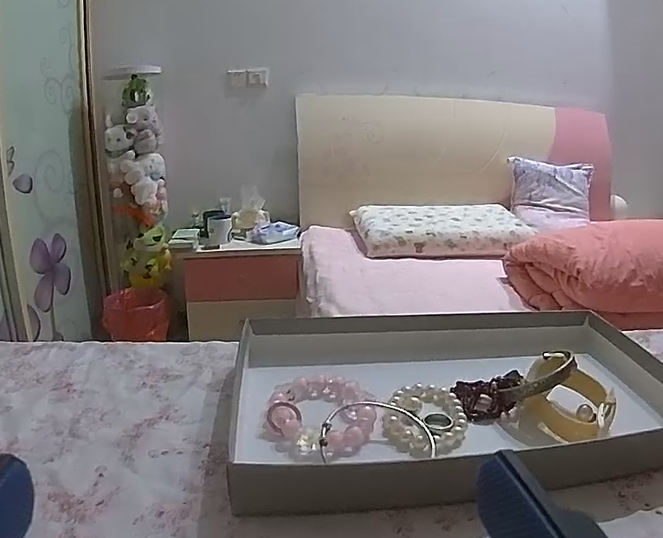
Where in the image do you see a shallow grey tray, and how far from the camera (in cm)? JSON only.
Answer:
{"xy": [462, 492], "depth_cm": 27.2}

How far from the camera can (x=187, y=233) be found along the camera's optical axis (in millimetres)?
2094

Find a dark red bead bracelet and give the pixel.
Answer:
(484,396)

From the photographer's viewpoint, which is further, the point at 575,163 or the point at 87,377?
the point at 575,163

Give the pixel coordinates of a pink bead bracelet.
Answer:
(316,414)

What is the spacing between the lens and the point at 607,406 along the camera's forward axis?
32.6 cm

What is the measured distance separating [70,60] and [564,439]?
7.247ft

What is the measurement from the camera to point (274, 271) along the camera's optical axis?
2035 millimetres

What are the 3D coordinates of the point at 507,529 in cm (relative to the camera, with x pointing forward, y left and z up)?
(9.0, -3.5, -4.8)

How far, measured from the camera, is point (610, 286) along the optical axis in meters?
1.179

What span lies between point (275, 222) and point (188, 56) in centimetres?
81.6

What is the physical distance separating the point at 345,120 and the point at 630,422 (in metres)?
2.003

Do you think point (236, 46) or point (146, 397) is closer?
point (146, 397)

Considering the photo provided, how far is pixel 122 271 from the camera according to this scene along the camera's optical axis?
2240mm

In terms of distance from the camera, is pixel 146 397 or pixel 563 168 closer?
pixel 146 397

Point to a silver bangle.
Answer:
(383, 431)

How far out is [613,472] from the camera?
28.2cm

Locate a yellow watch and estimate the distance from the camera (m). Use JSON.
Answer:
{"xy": [561, 417], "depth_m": 0.329}

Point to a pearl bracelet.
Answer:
(427, 427)

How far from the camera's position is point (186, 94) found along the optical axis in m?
2.167

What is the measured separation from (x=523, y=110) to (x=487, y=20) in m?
0.438

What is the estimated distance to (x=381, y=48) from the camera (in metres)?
2.208

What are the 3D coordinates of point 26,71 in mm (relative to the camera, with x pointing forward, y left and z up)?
(1513, 984, 683)
